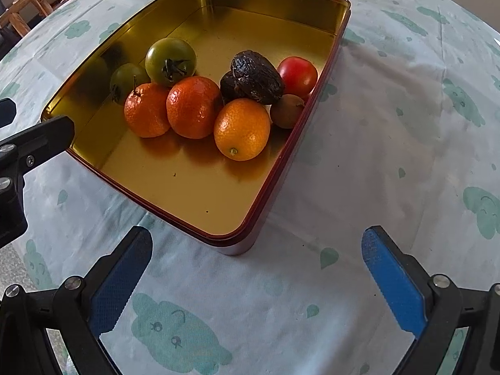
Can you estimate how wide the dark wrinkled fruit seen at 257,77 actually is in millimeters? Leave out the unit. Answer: 24
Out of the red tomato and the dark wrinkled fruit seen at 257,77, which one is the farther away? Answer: red tomato
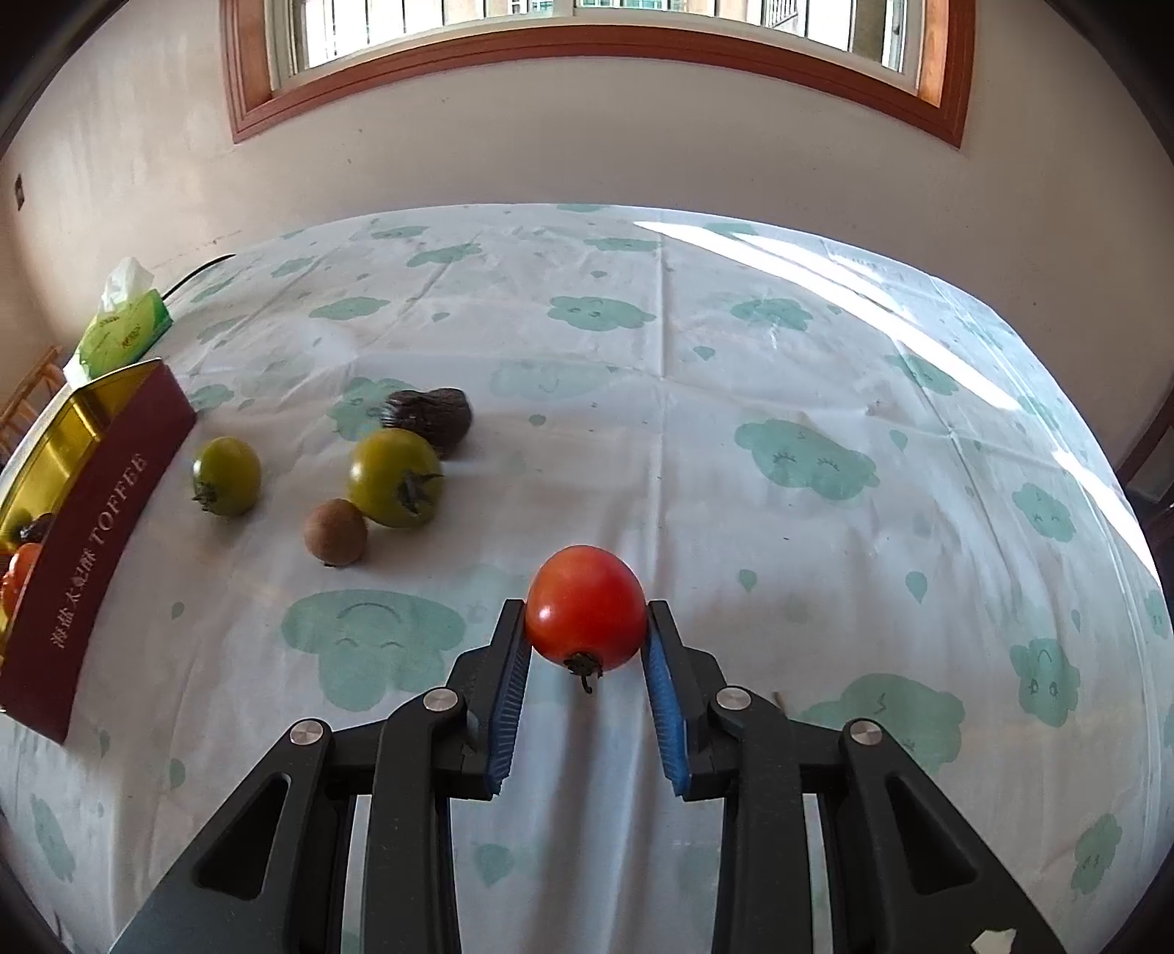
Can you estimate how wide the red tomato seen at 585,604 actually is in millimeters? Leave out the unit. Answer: 31
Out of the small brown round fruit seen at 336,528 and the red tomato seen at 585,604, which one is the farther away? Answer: small brown round fruit
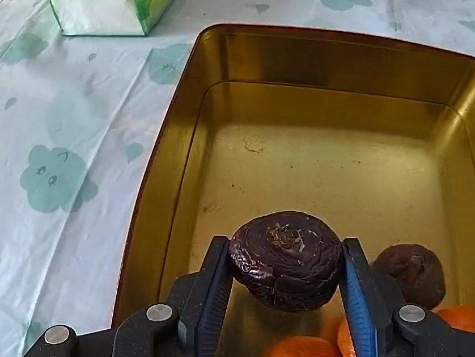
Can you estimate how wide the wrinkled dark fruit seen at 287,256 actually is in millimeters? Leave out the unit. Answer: 36
